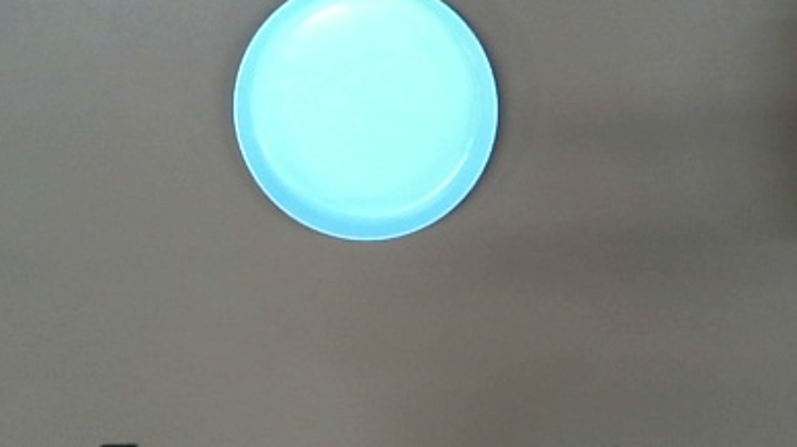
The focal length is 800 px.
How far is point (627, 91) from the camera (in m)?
0.573
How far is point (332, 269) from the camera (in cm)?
60.1
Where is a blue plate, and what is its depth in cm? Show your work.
Position in the image: (365, 83)
Opposite edges: (234, 108), (496, 108)
Span in pixels = 496 - 234 = 262 px
Physical span ≈ 18.6 cm
Depth = focal length · physical span / span in pixels = 800 · 18.6 / 262 = 56.8 cm
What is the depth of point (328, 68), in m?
0.567
